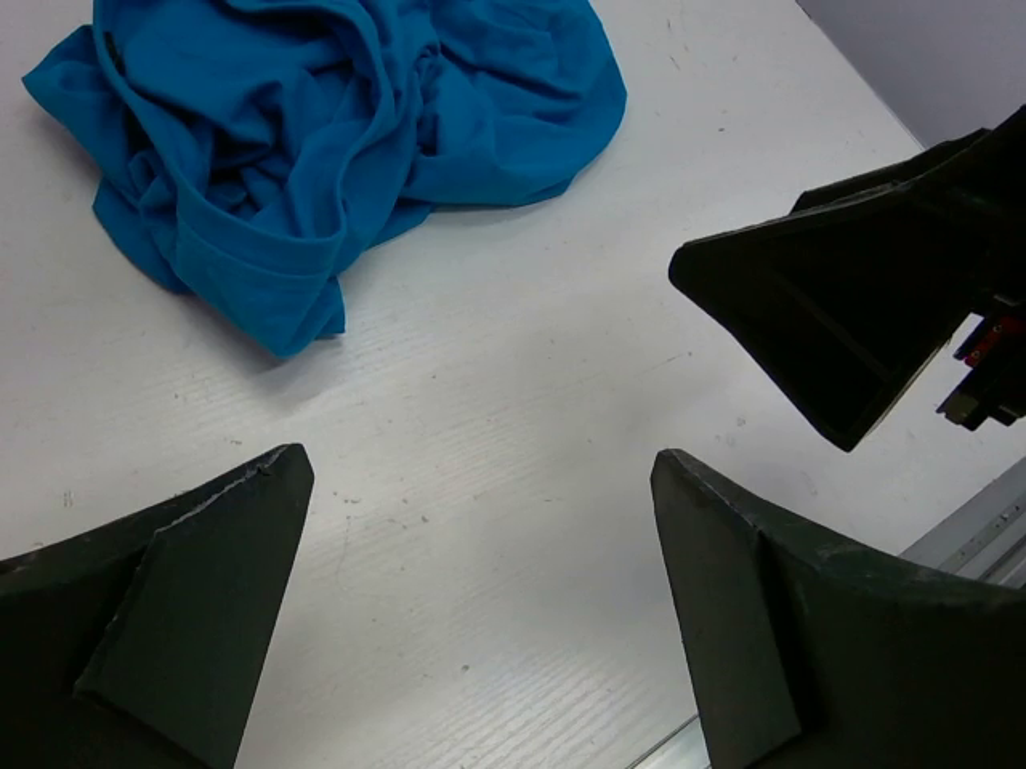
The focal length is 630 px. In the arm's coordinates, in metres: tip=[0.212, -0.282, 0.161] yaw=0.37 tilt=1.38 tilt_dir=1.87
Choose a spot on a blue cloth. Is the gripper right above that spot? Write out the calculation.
Blue cloth: pixel (268, 136)
Going straight down, the gripper lands at: (386, 576)
Error right in the picture ≈ -0.079 m
Error up in the picture ≈ 0.179 m
Picture right, in the arm's axes = (cos(yaw), sin(yaw)) = (cos(0.37), sin(0.37)) = (0.932, 0.362)
Picture up, in the arm's axes = (-sin(yaw), cos(yaw)) = (-0.362, 0.932)
Move = error right × picture right + error up × picture up = -0.079 × (0.932, 0.362) + 0.179 × (-0.362, 0.932) = (-0.138, 0.138) m
Goal = tip + move = (0.212, -0.282) + (-0.138, 0.138) = (0.074, -0.144) m
Distance to move = √((-0.138)² + 0.138²) = 0.195 m
Lined up (within 0.02 m)? 0.195 ≥ 0.02, so no
